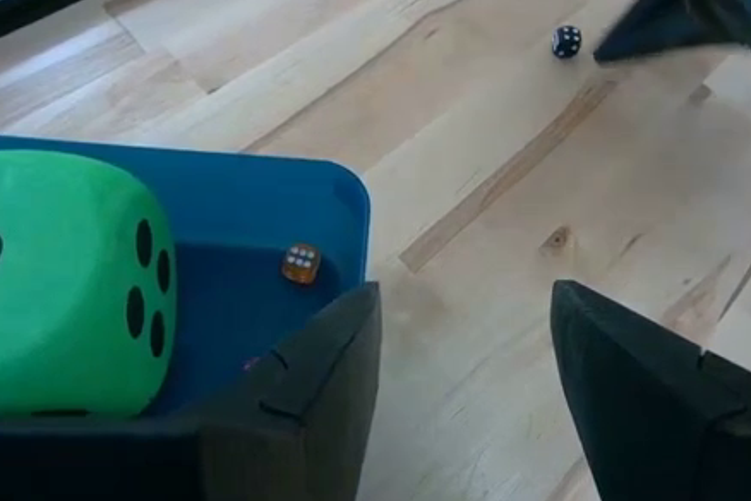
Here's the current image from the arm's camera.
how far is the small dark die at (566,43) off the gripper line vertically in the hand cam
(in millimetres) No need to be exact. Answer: up by 32
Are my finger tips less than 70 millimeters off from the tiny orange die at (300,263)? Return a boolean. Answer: false
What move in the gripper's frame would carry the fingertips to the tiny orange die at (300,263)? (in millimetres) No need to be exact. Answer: left by 63, then down by 53, then forward by 124
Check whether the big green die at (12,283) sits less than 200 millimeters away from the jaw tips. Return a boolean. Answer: true
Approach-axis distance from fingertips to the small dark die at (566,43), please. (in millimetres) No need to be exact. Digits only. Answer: 249
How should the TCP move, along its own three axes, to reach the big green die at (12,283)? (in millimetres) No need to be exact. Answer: left by 127, then down by 20, then forward by 43
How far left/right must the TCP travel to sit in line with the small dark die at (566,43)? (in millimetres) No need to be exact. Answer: right by 77
